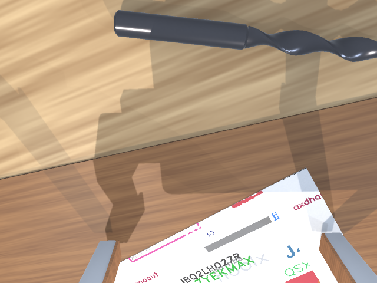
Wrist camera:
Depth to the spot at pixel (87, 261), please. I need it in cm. 13.8 cm.
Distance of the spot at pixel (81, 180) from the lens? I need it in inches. 4.7 in.
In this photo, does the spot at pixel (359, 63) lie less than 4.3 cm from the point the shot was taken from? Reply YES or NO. NO.
